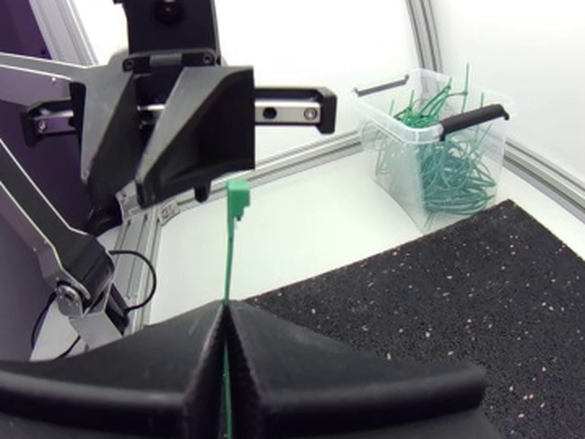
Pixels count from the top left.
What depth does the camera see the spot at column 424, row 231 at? Approximately 525 mm.
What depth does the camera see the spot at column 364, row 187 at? Approximately 682 mm.
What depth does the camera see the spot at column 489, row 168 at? Approximately 485 mm.
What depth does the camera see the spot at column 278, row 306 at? Approximately 465 mm.
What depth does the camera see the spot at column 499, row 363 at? Approximately 315 mm.
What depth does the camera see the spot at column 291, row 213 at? Approximately 669 mm.
